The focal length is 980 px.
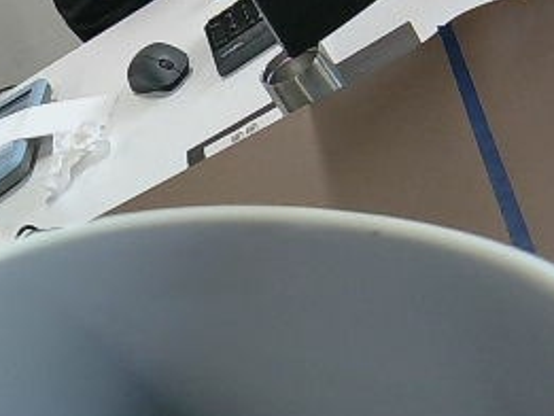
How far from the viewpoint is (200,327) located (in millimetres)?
145

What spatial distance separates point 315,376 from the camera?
0.482 feet

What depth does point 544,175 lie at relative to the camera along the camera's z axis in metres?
0.584

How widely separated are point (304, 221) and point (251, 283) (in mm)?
12

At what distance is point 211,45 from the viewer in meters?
1.196

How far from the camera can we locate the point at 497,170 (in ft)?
1.991

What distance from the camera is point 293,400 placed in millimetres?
148

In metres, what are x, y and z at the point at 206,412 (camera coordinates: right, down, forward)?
(-0.011, 0.031, 0.150)

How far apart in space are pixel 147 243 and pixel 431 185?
1.641 feet

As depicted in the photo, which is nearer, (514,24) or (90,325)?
(90,325)

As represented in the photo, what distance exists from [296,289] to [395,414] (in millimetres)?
23

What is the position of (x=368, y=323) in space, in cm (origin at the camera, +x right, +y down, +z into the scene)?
(1.3, 1.7, 14.3)

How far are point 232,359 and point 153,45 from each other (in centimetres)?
111.3

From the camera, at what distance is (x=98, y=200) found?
109.1cm

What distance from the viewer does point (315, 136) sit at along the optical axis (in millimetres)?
740

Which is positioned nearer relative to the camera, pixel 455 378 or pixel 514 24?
pixel 455 378

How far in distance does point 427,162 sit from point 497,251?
0.522 meters

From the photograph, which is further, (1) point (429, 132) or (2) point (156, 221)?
(1) point (429, 132)

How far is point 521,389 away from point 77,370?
6.0 cm

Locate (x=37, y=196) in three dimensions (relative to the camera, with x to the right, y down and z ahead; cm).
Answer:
(-29.4, -1.5, 118.4)

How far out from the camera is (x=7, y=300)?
127 mm
